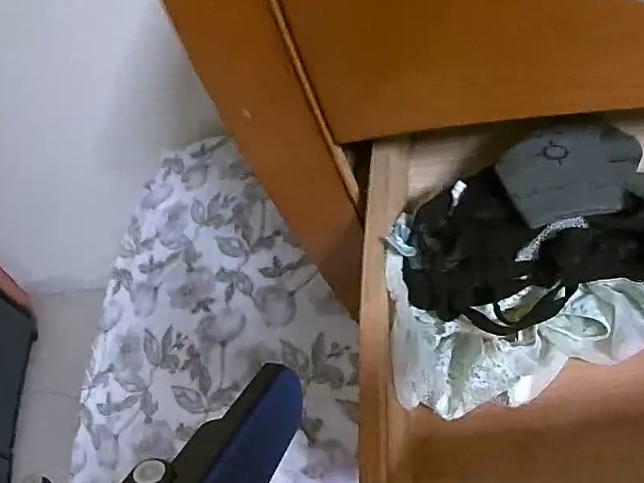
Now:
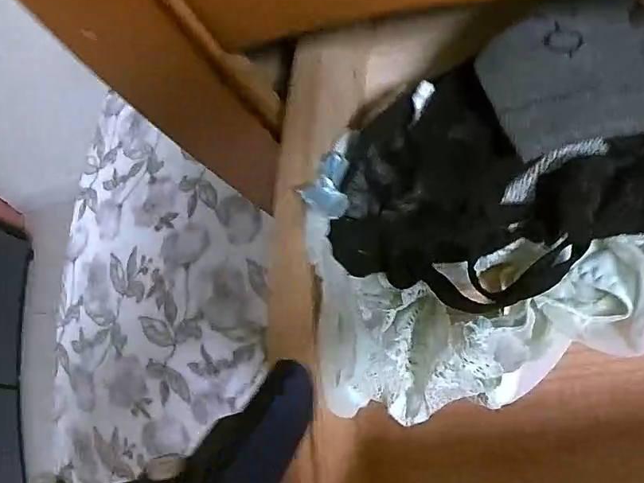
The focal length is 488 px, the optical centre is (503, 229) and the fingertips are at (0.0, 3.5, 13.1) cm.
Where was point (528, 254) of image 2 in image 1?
[535, 296]
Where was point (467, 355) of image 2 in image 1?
[495, 358]
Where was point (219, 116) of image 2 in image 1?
[317, 194]
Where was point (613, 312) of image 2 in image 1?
[597, 334]
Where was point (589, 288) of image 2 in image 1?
[579, 318]
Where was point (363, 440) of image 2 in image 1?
[412, 436]
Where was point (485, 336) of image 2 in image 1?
[506, 351]
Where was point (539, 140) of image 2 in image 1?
[542, 215]
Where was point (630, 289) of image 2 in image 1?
[608, 317]
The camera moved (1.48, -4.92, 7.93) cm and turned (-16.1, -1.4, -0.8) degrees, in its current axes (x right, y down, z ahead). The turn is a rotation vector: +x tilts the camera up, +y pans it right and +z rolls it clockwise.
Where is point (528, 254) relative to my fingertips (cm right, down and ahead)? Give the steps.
Match in image 1: (535, 296)
Lens distortion: small
Without the rotation = (535, 296) rotated by (16.1, 1.4, 0.8) degrees = (547, 158)
Parallax in y = 158 - 254 = -96 px
Pixels from centre = 158 - 229 = -71 px
Depth = (focal length · move down - pixels from centre · move ahead) / parallax = (488 · (-4.92) - (-71) · 7.93) / (-96) = (-2400.96 - (-563.03)) / (-96) = -1837.93 / (-96) = 19.1 cm
Right of the camera = (x - centre x) · depth / focal length = (528 - 503) · 19.1 / 488 = 1.0 cm
Down from the camera = (y - centre y) · depth / focal length = (254 - 229) · 19.1 / 488 = 1.0 cm
Offset = (right, down, depth) - fingertips = (1.0, 1.0, 19.1) - (0.0, 3.5, 13.1) = (1.0, -2.5, 6.0) cm
Between the fingers? no
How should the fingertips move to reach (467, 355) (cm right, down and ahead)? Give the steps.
Match in image 1: (495, 358)
Lens distortion: small
Without the rotation = (495, 358) rotated by (16.1, 1.4, 0.8) degrees = (506, 218)
Parallax in y = 218 - 355 = -137 px
Pixels from centre = 218 - 229 = -11 px
Depth = (focal length · move down - pixels from centre · move ahead) / parallax = (488 · (-4.92) - (-11) · 7.93) / (-137) = (-2400.96 - (-87.23)) / (-137) = -2313.73 / (-137) = 16.9 cm
Right of the camera = (x - centre x) · depth / focal length = (467 - 503) · 16.9 / 488 = -1.2 cm
Down from the camera = (y - centre y) · depth / focal length = (355 - 229) · 16.9 / 488 = 4.4 cm
Offset = (right, down, depth) - fingertips = (-1.2, 4.4, 16.9) - (0.0, 3.5, 13.1) = (-1.2, 0.9, 3.8) cm
Between the fingers? no
